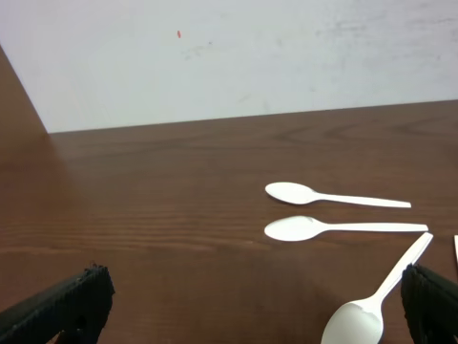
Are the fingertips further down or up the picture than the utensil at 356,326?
The fingertips are further up in the picture.
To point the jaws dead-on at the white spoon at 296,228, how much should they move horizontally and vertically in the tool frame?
The gripper should go 4.8 centimetres right and 13.4 centimetres down.
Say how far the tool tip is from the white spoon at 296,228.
I'd put it at 25.3 centimetres.
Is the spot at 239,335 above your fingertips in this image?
No.
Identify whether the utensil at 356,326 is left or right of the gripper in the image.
Hmm, right.
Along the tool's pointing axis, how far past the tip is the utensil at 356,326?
Around 9.3 centimetres to go.
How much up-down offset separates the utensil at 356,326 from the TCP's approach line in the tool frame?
Roughly 14.1 centimetres down.
